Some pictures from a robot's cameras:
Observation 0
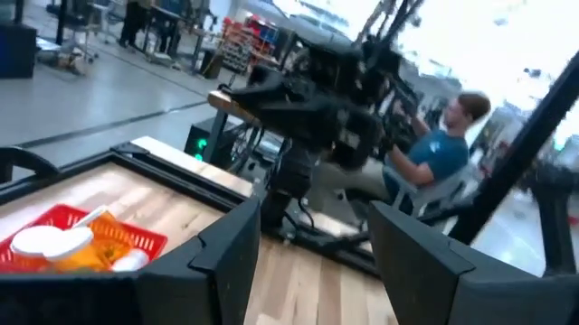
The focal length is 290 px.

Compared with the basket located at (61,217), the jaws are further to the right in the image.
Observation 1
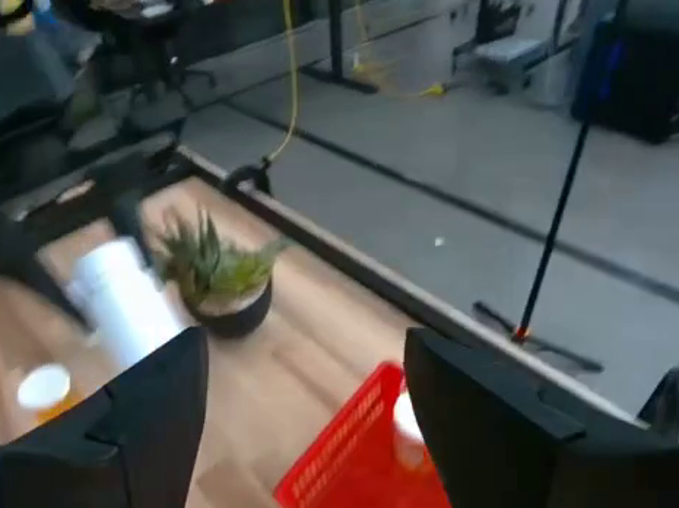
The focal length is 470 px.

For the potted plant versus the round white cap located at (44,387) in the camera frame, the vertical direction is up.
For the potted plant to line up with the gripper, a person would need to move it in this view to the right.
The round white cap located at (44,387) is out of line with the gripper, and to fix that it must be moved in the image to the right.
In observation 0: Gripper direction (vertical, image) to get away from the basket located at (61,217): up.
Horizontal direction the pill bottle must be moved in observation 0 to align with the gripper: right.
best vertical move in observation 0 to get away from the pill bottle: up
